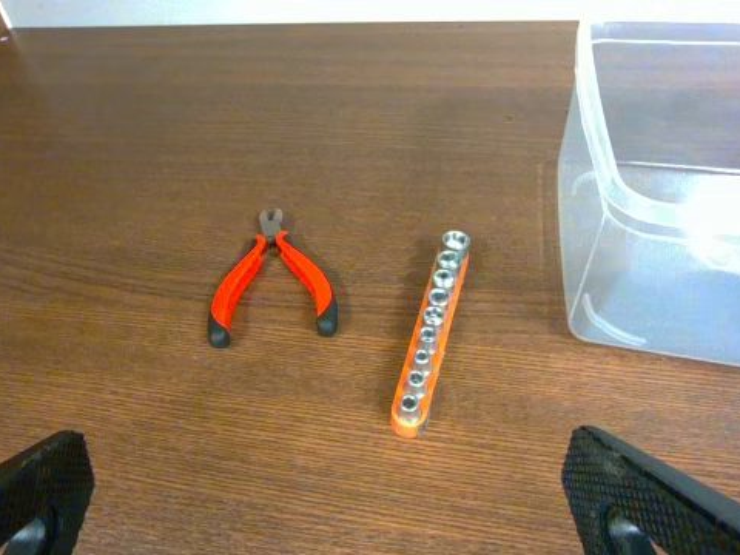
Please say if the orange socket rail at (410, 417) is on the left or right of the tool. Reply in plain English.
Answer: The orange socket rail at (410, 417)? right.
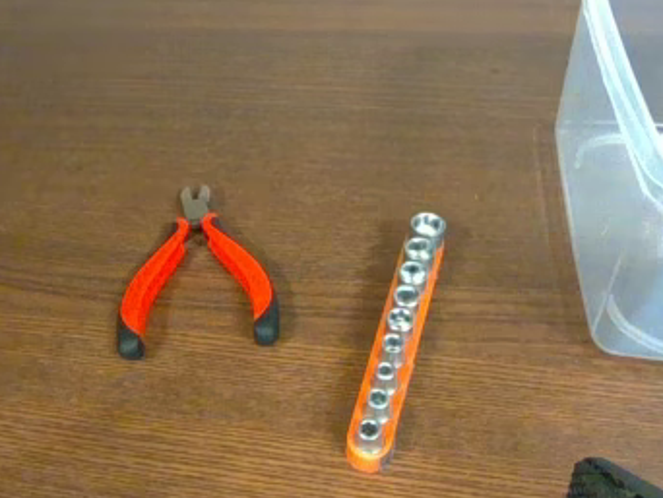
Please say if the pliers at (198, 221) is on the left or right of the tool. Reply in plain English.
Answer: The pliers at (198, 221)? left.
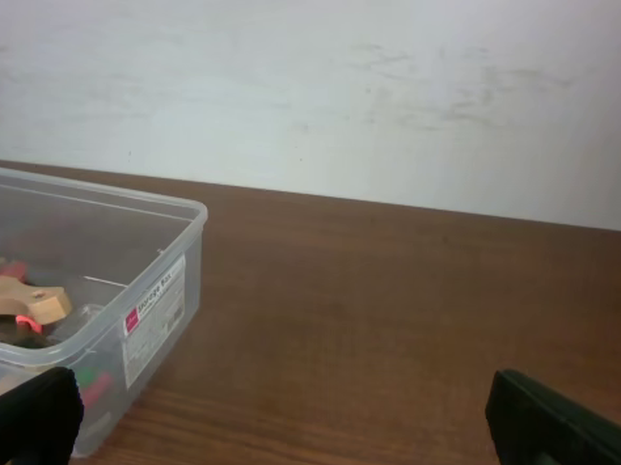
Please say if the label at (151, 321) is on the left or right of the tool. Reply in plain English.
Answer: The label at (151, 321)? left.
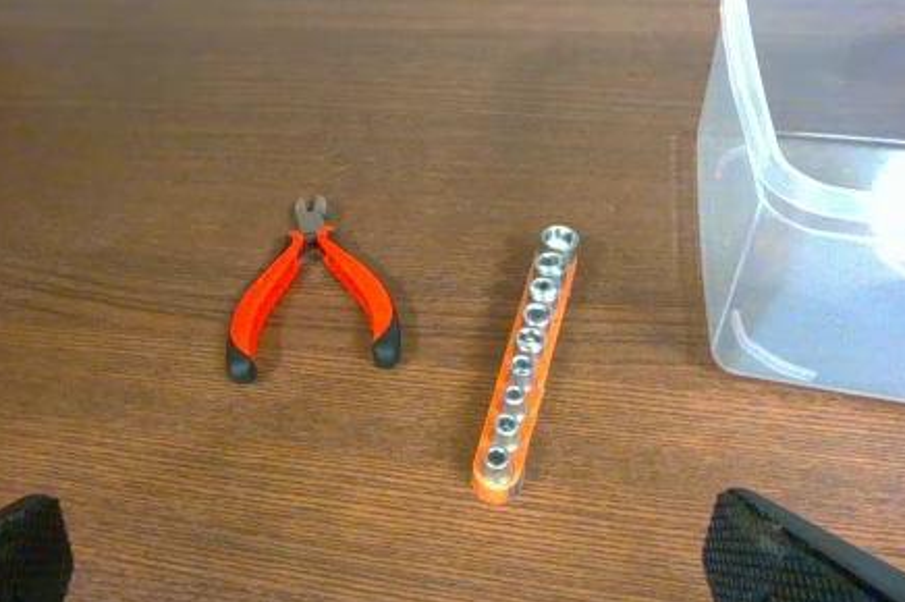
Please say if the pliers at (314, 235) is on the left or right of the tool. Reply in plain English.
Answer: The pliers at (314, 235)? left.
